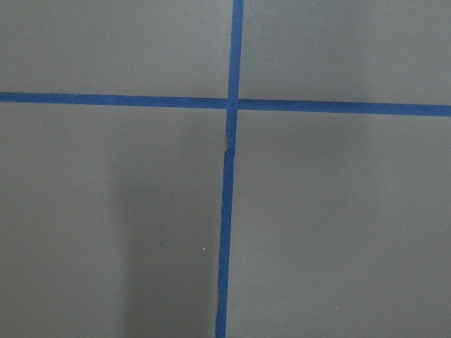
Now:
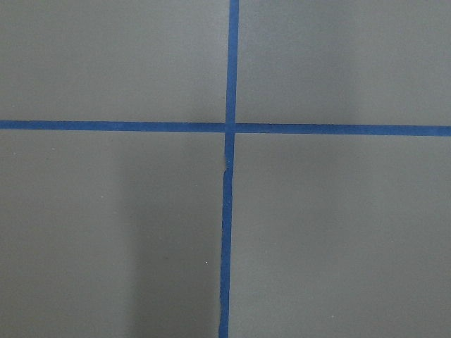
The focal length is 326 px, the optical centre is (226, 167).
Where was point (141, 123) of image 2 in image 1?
[135, 97]
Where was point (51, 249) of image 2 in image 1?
[39, 231]
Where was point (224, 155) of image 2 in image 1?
[225, 133]
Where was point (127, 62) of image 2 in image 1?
[120, 29]
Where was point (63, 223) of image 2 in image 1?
[51, 204]
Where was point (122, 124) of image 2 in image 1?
[115, 97]
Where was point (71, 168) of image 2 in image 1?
[59, 145]
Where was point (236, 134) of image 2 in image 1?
[239, 111]
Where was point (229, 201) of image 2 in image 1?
[230, 184]
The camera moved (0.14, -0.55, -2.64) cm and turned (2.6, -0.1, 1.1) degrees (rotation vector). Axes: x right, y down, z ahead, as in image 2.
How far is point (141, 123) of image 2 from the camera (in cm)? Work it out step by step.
Match in image 1: (135, 97)
Lens distortion: small
Corrected for the turn = (135, 97) rotated by (-2.6, 0.1, -1.1) degrees = (135, 114)
Shift in y = 114 − 123 = -9 px, too small to triangulate
Depth ≈ 35.1 cm
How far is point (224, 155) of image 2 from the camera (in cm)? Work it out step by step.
Match in image 1: (225, 133)
Lens distortion: small
Corrected for the turn = (225, 133) rotated by (-2.6, 0.1, -1.1) degrees = (225, 148)
Shift in y = 148 − 155 = -7 px, too small to triangulate
Depth ≈ 34.3 cm
